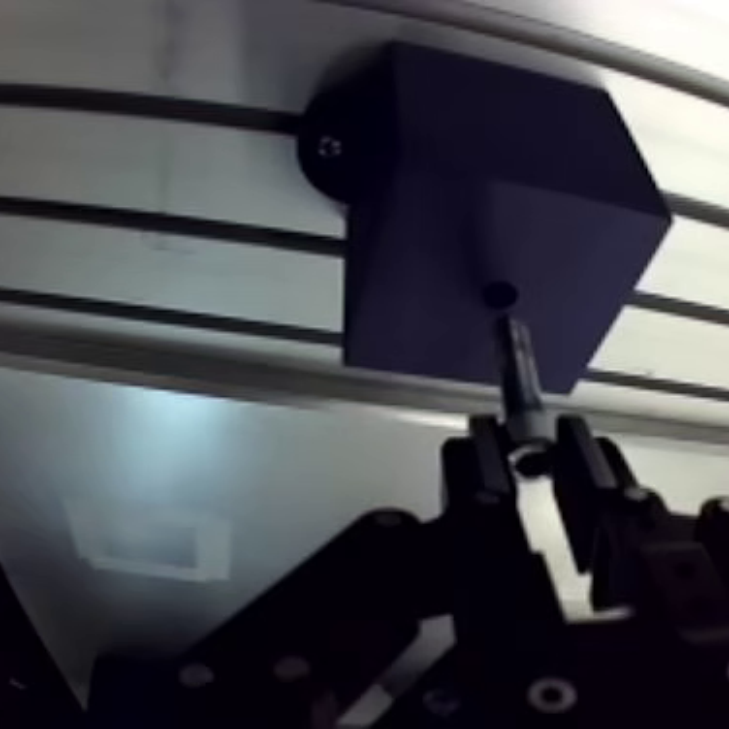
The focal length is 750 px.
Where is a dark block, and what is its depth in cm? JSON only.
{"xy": [497, 189], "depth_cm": 17.6}
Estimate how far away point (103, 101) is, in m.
0.229
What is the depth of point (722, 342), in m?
0.320
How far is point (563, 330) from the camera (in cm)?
21.1
